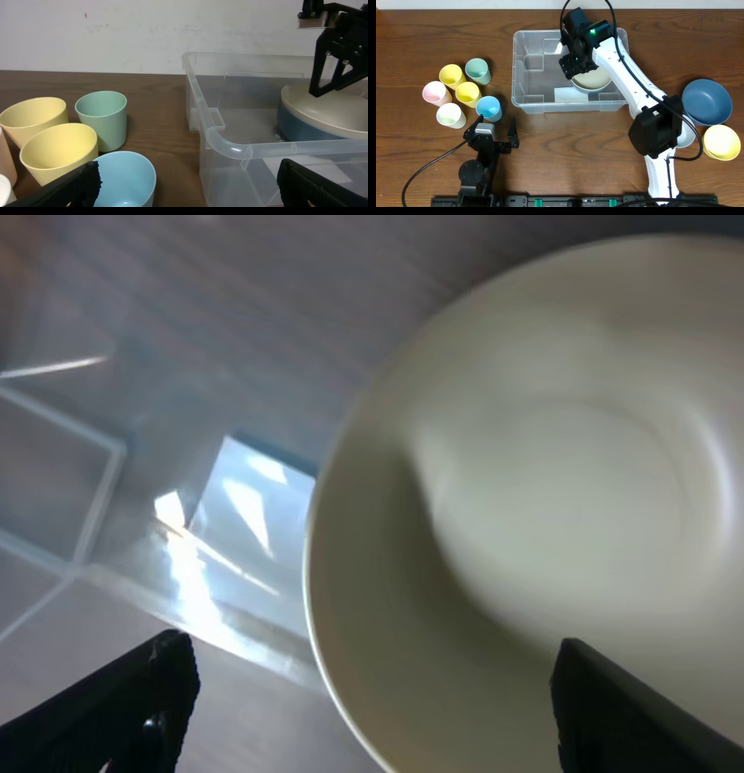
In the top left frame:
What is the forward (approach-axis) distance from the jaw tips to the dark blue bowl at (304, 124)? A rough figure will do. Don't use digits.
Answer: One hundred ninety-four millimetres
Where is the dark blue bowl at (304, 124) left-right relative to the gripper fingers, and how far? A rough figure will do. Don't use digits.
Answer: Two hundred millimetres to the right
